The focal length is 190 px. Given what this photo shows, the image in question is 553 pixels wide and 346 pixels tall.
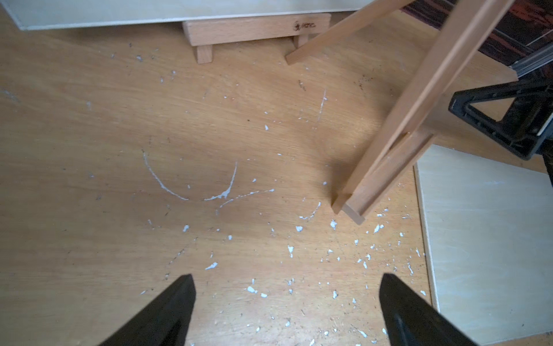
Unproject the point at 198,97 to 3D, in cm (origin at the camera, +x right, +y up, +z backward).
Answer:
(-10.5, 9.0, -24.0)

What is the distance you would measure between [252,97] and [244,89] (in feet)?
0.046

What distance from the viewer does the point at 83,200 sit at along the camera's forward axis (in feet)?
0.592

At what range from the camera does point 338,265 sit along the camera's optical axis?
251mm

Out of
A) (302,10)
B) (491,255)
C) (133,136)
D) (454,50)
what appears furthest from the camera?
(491,255)

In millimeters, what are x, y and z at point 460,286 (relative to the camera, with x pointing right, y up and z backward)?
(280, -164, -305)

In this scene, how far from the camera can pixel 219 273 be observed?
20.4 cm

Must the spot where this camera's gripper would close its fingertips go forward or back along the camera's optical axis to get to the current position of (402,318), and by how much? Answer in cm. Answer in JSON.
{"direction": "back", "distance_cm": 1.8}

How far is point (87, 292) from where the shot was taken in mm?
166

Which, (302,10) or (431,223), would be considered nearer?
(302,10)

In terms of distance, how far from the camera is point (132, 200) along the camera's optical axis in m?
0.193

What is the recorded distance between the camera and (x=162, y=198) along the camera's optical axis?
0.202 metres

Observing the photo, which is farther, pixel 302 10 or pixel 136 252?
pixel 302 10

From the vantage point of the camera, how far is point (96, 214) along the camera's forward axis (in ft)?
0.594

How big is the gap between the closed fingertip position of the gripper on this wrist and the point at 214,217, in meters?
0.142

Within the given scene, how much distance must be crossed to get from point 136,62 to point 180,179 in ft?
0.461

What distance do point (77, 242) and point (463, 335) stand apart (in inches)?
10.41

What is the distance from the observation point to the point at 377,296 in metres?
0.259

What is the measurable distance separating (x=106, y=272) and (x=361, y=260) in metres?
0.282

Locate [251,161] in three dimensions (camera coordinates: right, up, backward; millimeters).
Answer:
(-39, 16, -244)

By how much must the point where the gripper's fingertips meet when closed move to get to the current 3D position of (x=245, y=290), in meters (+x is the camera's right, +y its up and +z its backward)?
(-0.040, -0.066, -0.114)

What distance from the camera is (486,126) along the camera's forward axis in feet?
0.801

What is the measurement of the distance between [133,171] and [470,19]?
28.6cm

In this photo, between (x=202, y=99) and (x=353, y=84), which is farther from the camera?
(x=353, y=84)

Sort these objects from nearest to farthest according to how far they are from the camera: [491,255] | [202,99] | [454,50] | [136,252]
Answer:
[454,50], [136,252], [202,99], [491,255]

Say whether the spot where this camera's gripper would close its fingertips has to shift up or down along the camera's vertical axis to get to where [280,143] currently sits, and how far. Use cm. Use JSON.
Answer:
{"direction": "up", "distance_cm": 9.1}

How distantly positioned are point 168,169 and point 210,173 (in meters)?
0.043
